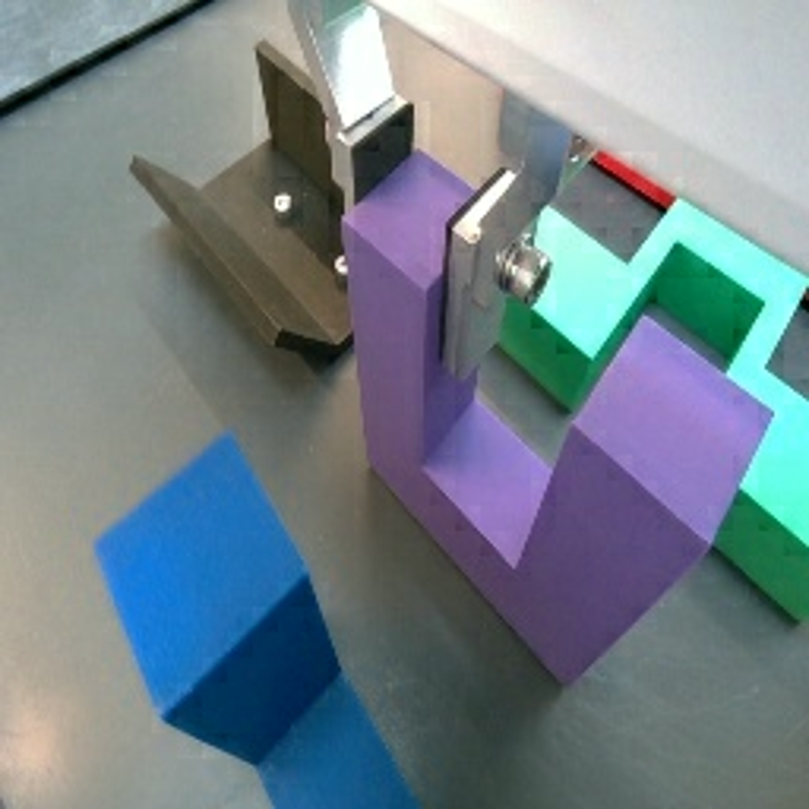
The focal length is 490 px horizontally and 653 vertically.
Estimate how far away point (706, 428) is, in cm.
10.1
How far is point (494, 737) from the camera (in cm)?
17.0
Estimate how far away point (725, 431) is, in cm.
10.0
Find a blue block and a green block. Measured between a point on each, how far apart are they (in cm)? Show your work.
Blue block: at (216, 598), depth ~ 9.0 cm
Green block: at (725, 292), depth ~ 21.9 cm
Gap in the image plane ~ 19.2 cm
Depth gap = 21.9 - 9.0 = 12.9 cm
Total distance = sqrt(gap in the image plane**2 + depth gap**2) = sqrt(19.2**2 + 12.9**2) = 23.1 cm
